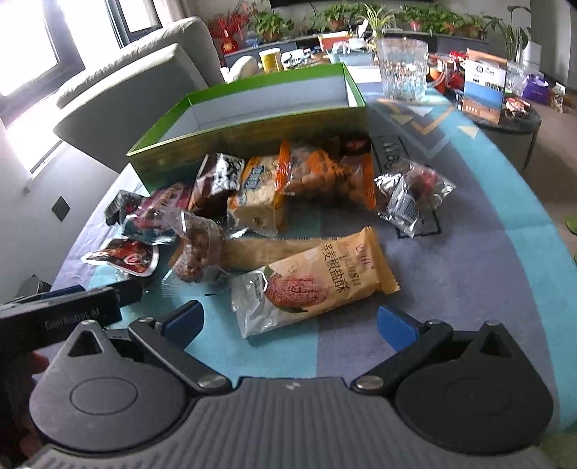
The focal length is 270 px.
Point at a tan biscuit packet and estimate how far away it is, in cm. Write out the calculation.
Location: (299, 287)
Opposite edges: (233, 310), (385, 258)
Apparent size = sqrt((385 - 233)^2 + (310 - 258)^2) = 161 px
True size ≈ 11.1 cm
Depth = focal length * true size / apparent size = 270 * 11.1 / 161 = 18.6 cm
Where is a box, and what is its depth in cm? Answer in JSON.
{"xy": [277, 98], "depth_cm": 40.6}
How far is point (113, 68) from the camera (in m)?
0.537
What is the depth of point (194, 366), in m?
0.062
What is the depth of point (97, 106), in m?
0.566
